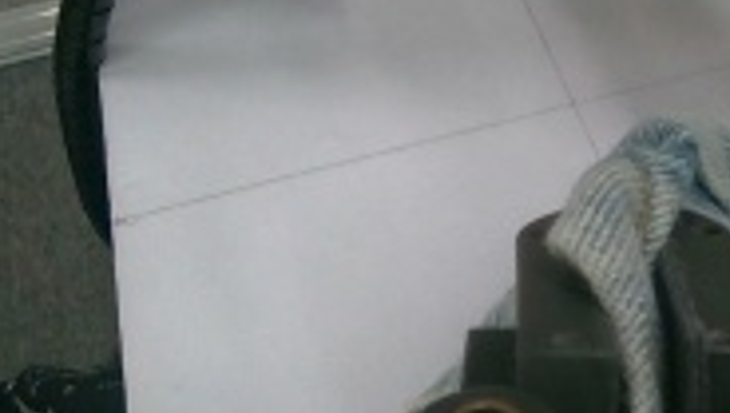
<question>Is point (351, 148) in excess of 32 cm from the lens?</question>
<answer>No</answer>
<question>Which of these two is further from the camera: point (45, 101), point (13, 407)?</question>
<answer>Point (45, 101)</answer>
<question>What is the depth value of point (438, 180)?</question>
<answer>19.4 cm</answer>
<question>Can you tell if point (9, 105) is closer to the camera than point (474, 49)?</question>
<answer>No</answer>
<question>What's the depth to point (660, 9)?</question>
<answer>21.3 cm</answer>
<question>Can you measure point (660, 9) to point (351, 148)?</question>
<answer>8.7 cm</answer>
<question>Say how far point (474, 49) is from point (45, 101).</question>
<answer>100.8 cm</answer>
